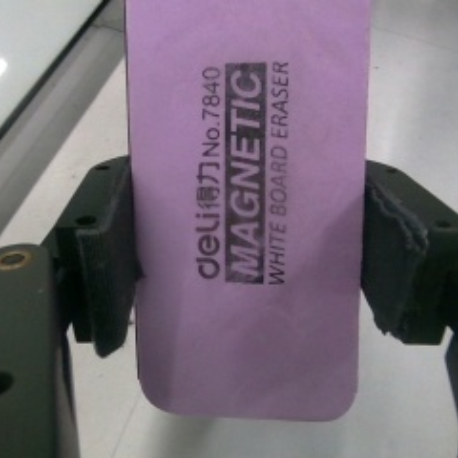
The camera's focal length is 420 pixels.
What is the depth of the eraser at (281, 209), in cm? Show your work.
Real span: about 5.0 cm
Edge pixels: (136, 209), (361, 209)
Span in the image = 361 - 136 = 225 px
Distance = focal length * real span / span in the image = 420 * 5.0 / 225 = 9.3 cm
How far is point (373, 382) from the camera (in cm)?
15.0
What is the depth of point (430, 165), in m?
0.194
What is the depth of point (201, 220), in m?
0.094
